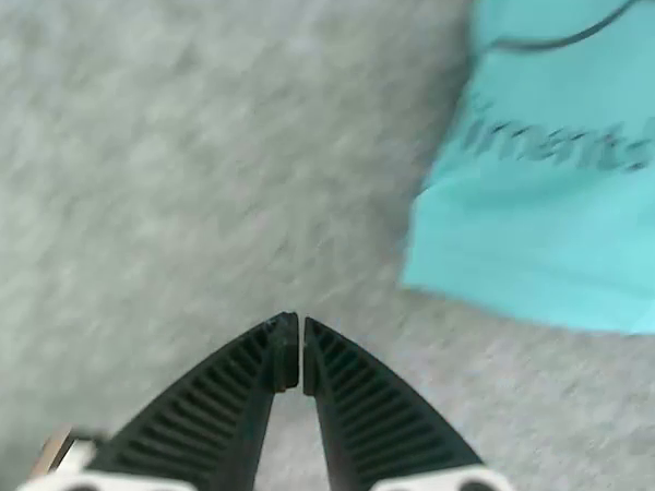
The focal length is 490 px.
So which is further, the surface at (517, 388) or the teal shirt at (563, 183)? The surface at (517, 388), I'd say.
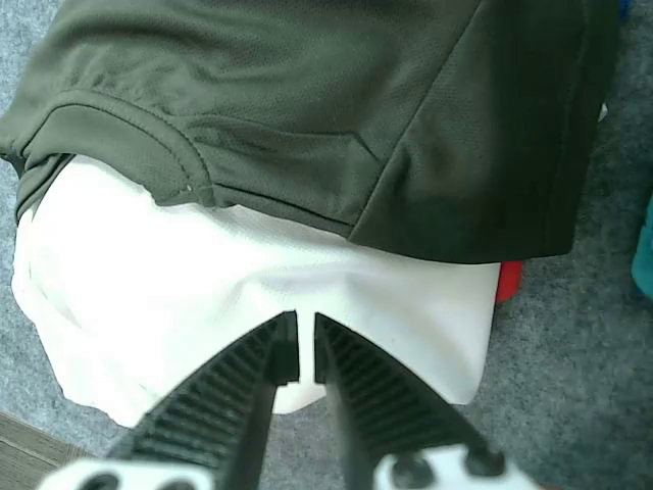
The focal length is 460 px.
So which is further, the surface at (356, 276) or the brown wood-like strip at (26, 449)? The brown wood-like strip at (26, 449), I'd say.
